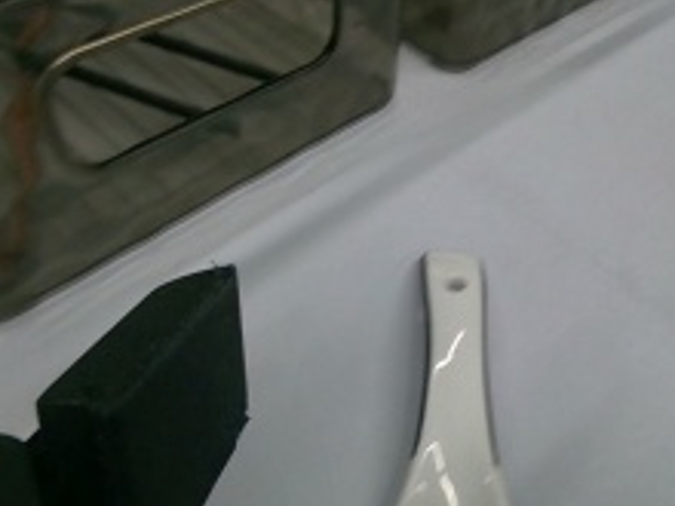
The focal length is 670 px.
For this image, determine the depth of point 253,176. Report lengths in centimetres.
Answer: 21.4 cm
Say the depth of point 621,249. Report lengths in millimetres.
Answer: 196 mm
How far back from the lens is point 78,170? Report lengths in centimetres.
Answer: 16.5 cm
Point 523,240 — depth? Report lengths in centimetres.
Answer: 19.8 cm
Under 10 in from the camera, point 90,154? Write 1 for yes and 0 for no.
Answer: 1
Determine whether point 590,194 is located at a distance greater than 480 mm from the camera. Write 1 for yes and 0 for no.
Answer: 0
